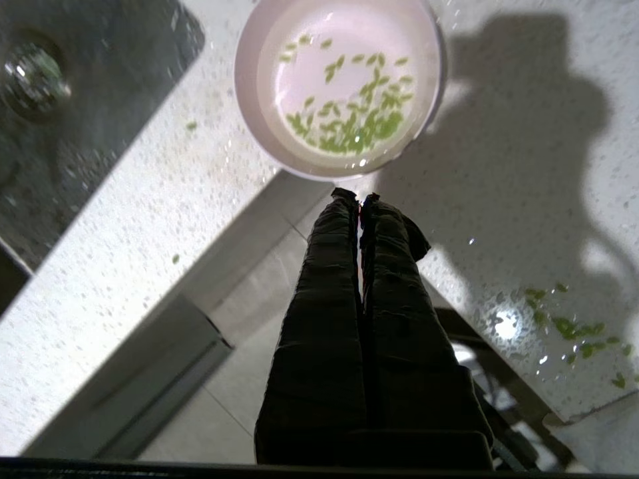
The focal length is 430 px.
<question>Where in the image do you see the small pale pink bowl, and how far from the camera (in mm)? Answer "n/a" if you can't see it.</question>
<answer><259, 127>, 305 millimetres</answer>
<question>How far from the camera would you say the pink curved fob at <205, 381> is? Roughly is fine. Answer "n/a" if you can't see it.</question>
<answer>n/a</answer>
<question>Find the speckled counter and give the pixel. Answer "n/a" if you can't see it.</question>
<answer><553, 165></answer>
